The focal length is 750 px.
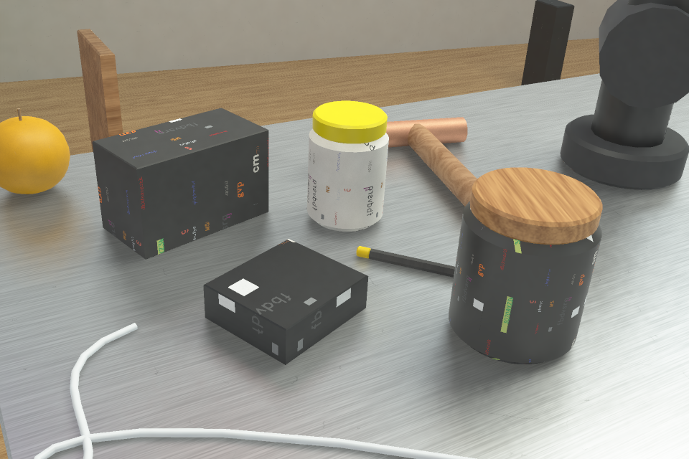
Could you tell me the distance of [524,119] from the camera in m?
0.870

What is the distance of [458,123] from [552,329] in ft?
1.198

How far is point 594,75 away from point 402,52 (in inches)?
106.02

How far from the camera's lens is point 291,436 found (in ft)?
1.339

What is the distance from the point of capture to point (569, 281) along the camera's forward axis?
0.445 m

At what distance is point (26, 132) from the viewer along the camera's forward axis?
2.020 feet

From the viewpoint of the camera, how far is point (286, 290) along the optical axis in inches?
19.29

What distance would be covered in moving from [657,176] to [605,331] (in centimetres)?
25.6

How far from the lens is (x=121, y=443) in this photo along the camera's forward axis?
0.404 meters

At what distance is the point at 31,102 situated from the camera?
281.7 cm

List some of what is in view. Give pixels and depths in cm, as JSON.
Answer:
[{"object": "box", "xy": [181, 180], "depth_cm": 56.1}]

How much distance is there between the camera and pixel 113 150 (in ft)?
1.815

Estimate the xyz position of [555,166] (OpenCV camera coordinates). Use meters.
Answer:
(0.214, -0.064, 0.757)

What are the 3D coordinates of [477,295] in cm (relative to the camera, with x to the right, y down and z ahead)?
(8.3, 4.1, 46.4)

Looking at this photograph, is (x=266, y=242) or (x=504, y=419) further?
(x=266, y=242)

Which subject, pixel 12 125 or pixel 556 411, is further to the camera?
pixel 12 125

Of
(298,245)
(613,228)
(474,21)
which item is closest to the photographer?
(298,245)

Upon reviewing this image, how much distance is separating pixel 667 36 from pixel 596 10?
3.640m
